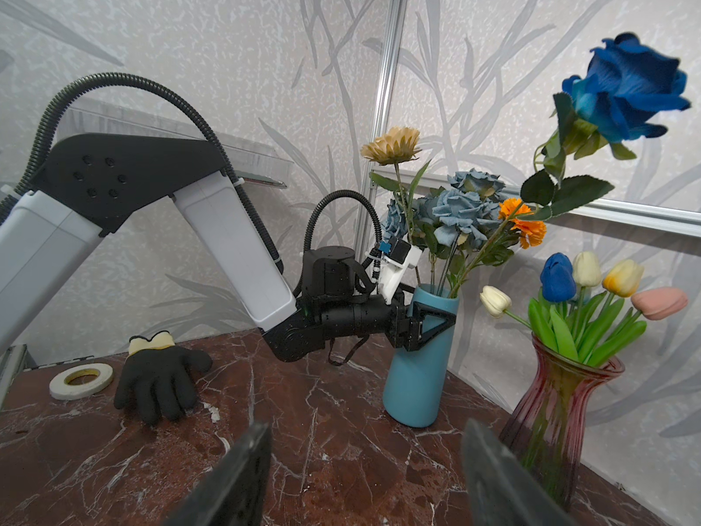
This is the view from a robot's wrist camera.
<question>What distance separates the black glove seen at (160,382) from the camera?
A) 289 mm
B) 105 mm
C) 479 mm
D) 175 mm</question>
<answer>C)</answer>
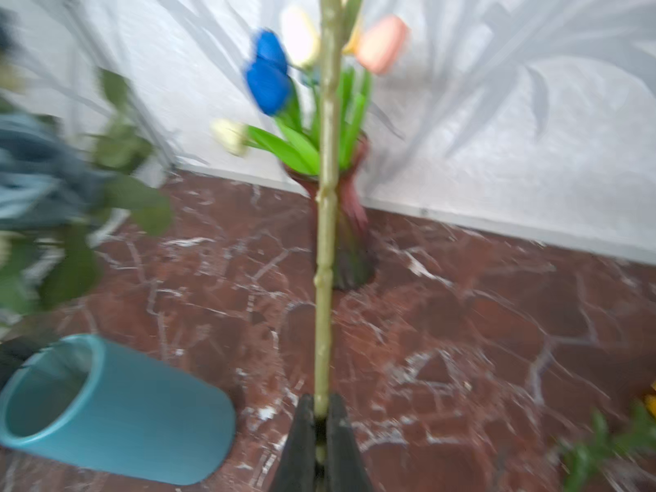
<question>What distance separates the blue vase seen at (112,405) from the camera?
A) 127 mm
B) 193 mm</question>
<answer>B)</answer>
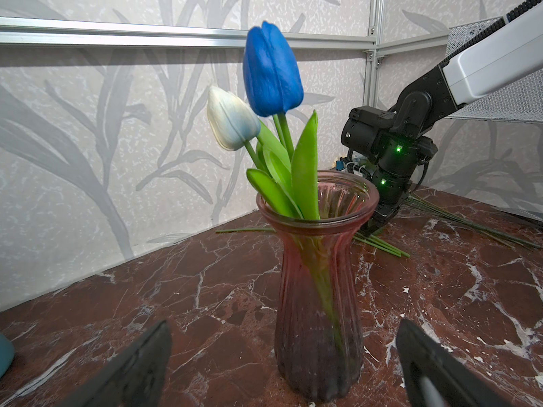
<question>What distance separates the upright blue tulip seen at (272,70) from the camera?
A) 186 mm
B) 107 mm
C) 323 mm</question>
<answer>B)</answer>
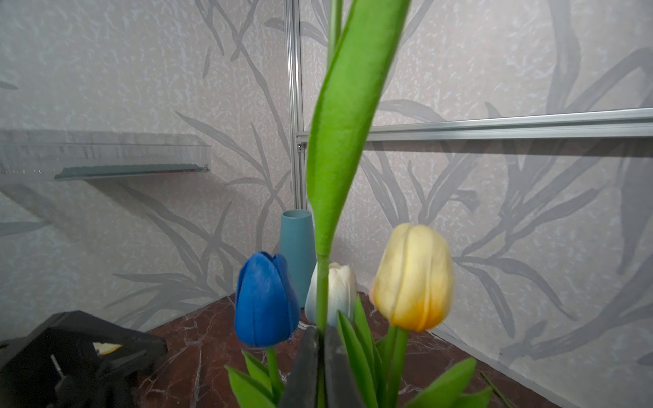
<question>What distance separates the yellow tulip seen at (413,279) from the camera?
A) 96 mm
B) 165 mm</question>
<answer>A)</answer>
